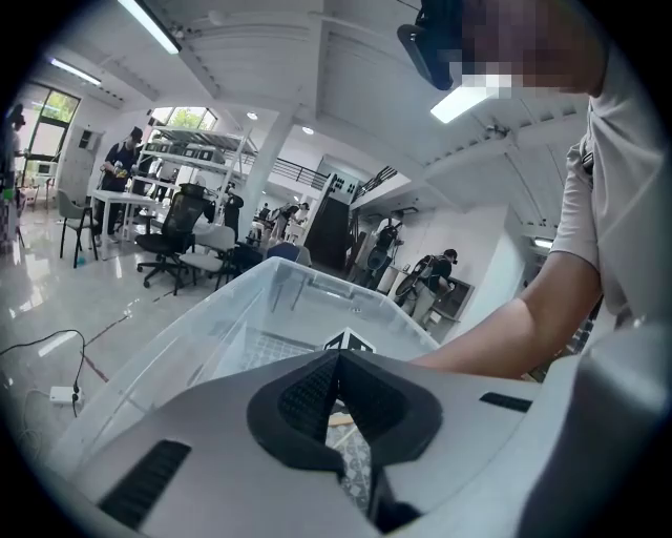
farther target (the spot at (423, 340), the spot at (352, 319)):
The spot at (352, 319).
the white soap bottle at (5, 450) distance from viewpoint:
Can't see any white soap bottle.
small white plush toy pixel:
Not found.
can see the container:
Yes.
